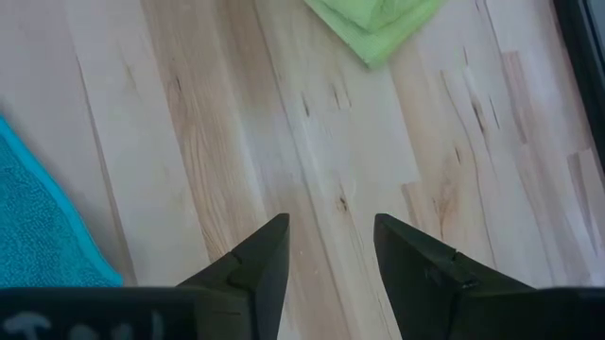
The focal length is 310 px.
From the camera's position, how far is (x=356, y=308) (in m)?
0.222

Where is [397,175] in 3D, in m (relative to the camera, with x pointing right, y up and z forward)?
(0.074, -0.002, 0.245)

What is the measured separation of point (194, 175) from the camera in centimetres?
19.9

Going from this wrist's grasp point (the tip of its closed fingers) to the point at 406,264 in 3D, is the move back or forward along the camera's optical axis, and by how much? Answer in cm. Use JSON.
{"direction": "back", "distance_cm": 3.0}

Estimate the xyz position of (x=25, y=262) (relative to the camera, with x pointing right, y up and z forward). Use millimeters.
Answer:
(-152, -49, 164)

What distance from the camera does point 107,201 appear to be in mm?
182

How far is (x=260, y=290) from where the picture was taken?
6.2 centimetres

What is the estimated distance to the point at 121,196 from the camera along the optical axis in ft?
0.606

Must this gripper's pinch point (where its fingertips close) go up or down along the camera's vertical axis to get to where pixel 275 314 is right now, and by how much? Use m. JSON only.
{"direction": "down", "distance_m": 0.018}

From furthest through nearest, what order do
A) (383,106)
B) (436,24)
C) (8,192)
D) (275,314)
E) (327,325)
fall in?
(436,24)
(383,106)
(327,325)
(8,192)
(275,314)

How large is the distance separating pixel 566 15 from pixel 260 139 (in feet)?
1.171

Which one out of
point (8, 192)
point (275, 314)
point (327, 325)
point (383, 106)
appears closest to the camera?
point (275, 314)

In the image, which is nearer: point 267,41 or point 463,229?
point 267,41

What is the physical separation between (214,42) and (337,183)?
134 mm

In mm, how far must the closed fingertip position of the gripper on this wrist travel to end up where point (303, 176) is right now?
114

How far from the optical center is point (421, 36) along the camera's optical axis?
0.268 m

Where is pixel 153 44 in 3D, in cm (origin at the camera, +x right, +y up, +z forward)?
(-10.0, 8.4, 20.0)

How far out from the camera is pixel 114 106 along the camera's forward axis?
7.45 inches

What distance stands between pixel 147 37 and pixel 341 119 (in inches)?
5.70

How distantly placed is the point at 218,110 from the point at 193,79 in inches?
1.05

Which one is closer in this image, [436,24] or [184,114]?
[184,114]

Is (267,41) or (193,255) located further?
(267,41)

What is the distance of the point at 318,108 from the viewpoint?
0.230m

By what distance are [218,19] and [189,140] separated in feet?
0.295

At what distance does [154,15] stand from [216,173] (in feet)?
0.372

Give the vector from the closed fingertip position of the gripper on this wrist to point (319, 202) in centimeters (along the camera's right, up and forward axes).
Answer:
(0.0, -0.4, 11.3)

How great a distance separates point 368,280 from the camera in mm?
227
